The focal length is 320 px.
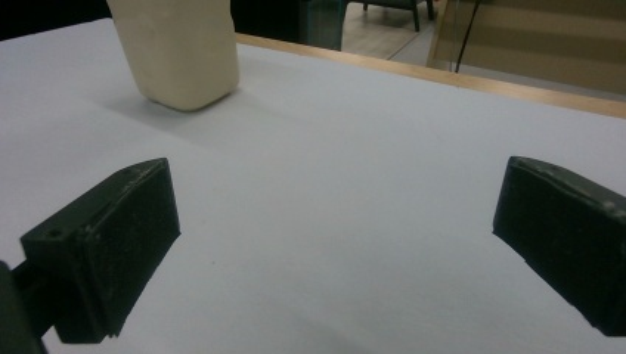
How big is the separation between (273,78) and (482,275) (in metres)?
0.29

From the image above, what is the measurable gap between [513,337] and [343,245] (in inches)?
3.40

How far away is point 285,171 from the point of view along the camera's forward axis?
23.1cm

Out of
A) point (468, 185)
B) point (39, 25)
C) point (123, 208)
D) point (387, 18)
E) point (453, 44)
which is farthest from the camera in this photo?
point (387, 18)

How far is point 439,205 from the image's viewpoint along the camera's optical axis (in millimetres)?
203

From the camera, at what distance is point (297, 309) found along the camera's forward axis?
149mm

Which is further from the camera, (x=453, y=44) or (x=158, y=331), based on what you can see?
(x=453, y=44)

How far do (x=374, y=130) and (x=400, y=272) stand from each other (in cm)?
14.4

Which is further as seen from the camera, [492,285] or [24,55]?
[24,55]

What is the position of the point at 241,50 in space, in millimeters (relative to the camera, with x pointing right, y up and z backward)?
(-98, 177, -445)

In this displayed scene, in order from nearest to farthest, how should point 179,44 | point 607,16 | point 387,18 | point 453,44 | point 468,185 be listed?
point 468,185, point 179,44, point 607,16, point 453,44, point 387,18

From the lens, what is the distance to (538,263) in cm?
6.7

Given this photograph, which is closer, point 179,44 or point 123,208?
point 123,208

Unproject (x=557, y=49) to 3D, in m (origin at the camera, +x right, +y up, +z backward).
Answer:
(0.927, 0.486, -1.199)

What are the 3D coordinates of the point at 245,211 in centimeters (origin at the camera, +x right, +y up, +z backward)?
(-4.1, -2.1, -20.0)

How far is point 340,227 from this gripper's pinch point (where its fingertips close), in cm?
8.0

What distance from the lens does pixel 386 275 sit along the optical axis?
0.16m

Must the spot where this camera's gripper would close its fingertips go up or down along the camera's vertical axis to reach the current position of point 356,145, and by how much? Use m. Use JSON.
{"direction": "up", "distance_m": 0.034}

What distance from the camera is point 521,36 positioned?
1.24 meters

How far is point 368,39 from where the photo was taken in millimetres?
2887

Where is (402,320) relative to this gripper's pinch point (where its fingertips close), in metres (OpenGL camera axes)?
(0.032, -0.056, -0.032)

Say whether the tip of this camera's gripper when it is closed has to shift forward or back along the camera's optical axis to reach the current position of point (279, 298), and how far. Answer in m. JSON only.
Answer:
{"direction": "forward", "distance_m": 0.041}

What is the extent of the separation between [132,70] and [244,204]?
7.58 inches

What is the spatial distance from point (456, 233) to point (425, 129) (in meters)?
0.12

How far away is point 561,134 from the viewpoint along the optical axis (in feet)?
0.88

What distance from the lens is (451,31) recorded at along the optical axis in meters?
1.36

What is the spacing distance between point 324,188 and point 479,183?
0.11 m
